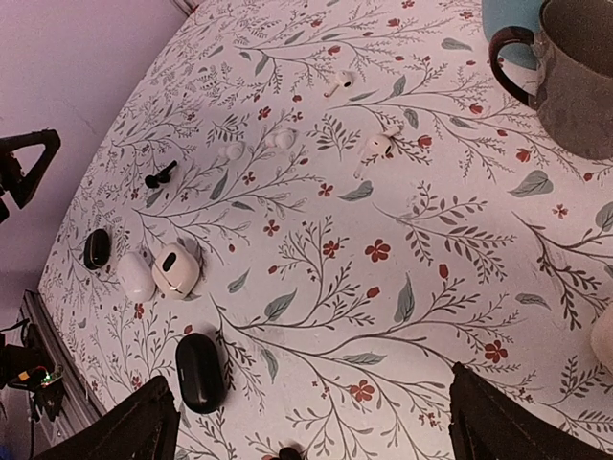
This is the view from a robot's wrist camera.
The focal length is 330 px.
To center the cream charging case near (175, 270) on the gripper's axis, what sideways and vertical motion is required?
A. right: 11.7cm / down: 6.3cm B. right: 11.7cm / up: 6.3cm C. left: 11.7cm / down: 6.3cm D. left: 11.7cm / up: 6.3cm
C
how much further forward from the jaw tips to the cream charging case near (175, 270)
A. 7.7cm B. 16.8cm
B
